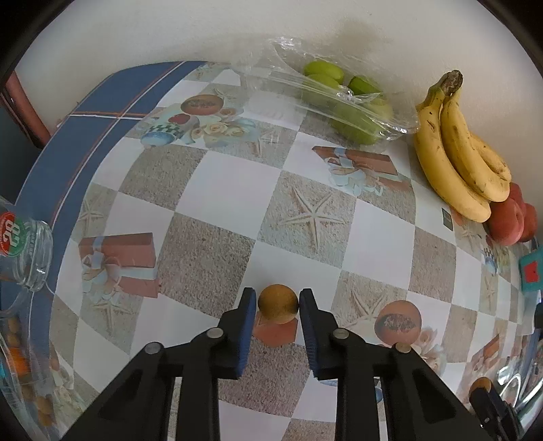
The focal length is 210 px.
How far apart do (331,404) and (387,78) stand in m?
0.35

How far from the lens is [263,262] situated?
0.468 feet

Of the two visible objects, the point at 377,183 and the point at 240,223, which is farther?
the point at 377,183

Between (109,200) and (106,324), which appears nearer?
(106,324)

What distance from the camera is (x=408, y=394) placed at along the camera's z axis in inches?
1.64

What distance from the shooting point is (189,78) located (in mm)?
205

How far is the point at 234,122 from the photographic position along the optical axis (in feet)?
0.59

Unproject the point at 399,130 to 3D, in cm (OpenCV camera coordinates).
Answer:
(10.6, -9.3, 13.7)

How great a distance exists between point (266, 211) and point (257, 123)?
0.10 m

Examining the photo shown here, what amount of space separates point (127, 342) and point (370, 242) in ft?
0.68

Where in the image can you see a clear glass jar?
[23, 250]

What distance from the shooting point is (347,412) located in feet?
0.13

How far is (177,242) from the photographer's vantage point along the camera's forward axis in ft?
0.46

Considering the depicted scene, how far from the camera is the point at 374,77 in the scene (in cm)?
18.6

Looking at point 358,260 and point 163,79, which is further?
point 163,79

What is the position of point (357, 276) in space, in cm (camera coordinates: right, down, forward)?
(6.2, 2.8, 14.6)

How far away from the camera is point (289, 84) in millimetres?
140
